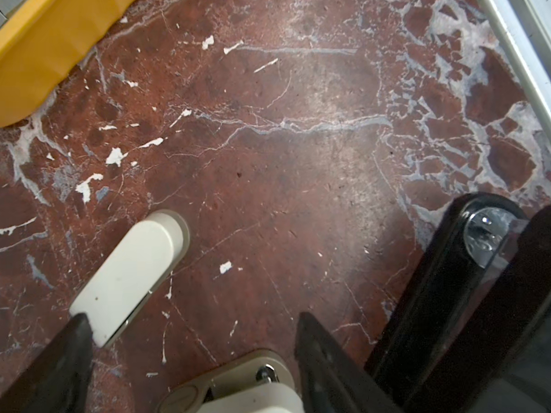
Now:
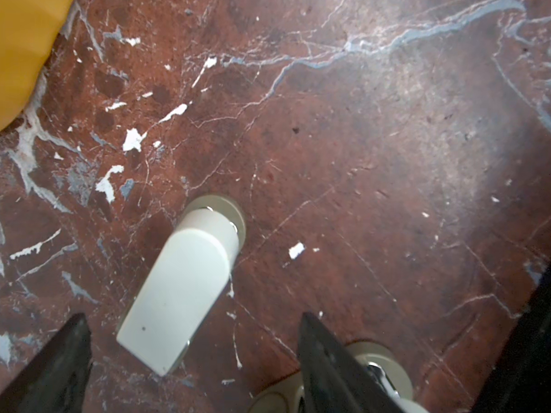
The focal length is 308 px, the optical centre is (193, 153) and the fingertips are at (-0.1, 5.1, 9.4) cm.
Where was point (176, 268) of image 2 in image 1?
[134, 250]
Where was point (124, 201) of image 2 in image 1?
[97, 203]
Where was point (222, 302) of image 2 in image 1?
[160, 303]
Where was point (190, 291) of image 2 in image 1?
[140, 270]
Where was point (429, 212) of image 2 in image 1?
[322, 253]
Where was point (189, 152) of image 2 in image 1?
[158, 175]
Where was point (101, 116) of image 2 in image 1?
[94, 133]
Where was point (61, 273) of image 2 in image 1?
[26, 256]
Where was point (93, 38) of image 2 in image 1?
[102, 74]
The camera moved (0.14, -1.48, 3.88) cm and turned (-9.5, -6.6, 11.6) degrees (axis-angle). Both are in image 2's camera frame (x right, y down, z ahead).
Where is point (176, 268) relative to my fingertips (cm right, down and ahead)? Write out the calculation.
Match in image 1: (134, 250)
Lens distortion: small
Corrected for the turn = (134, 250) rotated by (9.5, 6.6, -11.6) degrees = (186, 201)
Shift in y = 201 - 268 = -67 px
Pixels from centre = 201 - 153 = 48 px
Depth = (focal length * move down - pixels from centre * move ahead) / shift = (308 * (-1.48) - 48 * 3.88) / (-67) = (-455.84 - 186.24) / (-67) = -642.08 / (-67) = 9.6 cm
Right of the camera ~ -0.5 cm
Down from the camera ~ 3.3 cm
From the fingertips = (right, down, depth) - fingertips = (-0.5, 3.3, 9.6) - (-0.1, 5.1, 9.4) = (-0.4, -1.8, 0.2) cm
Between the fingers? maybe
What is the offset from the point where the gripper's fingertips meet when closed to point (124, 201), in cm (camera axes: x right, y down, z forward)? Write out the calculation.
Match in image 1: (97, 203)
Lens distortion: small
Corrected for the turn = (97, 203) rotated by (9.5, 6.6, -11.6) degrees = (142, 165)
Shift in y = 165 - 201 = -36 px
Pixels from centre = 165 - 153 = 12 px
Depth = (focal length * move down - pixels from centre * move ahead) / shift = (308 * (-1.48) - 12 * 3.88) / (-36) = (-455.84 - 46.56) / (-36) = -502.4 / (-36) = 14.0 cm
Right of the camera ~ -3.1 cm
Down from the camera ~ 2.0 cm
From the fingertips = (right, down, depth) - fingertips = (-3.1, 2.0, 14.0) - (-0.1, 5.1, 9.4) = (-3.0, -3.1, 4.6) cm
Between the fingers? no
